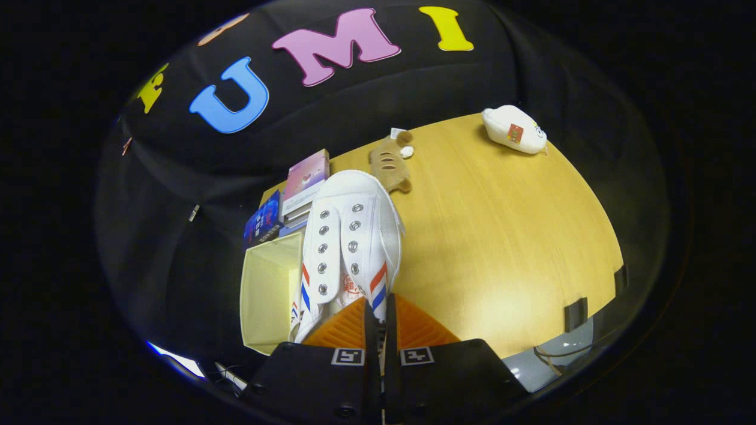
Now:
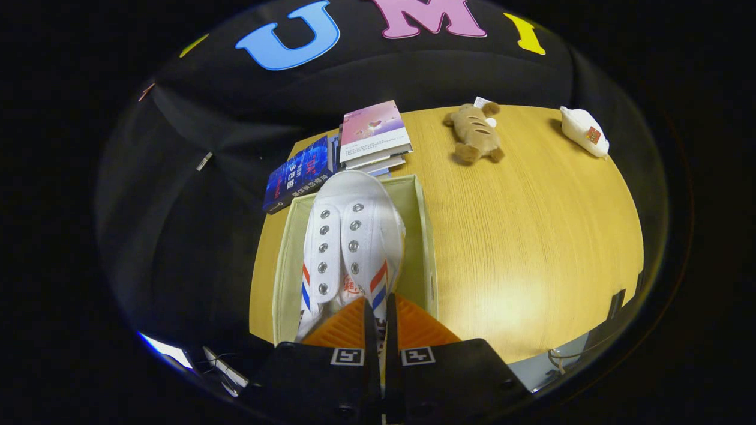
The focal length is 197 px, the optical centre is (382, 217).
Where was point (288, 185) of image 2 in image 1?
[256, 233]
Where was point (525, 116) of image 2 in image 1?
[450, 130]
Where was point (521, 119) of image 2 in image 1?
[444, 135]
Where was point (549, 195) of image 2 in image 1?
[459, 214]
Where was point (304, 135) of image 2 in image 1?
[270, 184]
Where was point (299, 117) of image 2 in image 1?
[260, 170]
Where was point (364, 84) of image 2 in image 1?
[301, 135]
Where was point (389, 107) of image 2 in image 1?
[318, 157]
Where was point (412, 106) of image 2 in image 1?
[343, 148]
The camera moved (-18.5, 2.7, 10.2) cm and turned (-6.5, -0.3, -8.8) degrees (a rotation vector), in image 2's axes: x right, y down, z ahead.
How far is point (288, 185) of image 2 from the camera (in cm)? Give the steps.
Match in image 1: (256, 233)
Lens distortion: too large to triangulate
Depth ≈ 50.6 cm
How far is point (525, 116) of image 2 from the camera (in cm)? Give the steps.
Match in image 1: (450, 130)
Lens distortion: too large to triangulate
Depth ≈ 44.0 cm
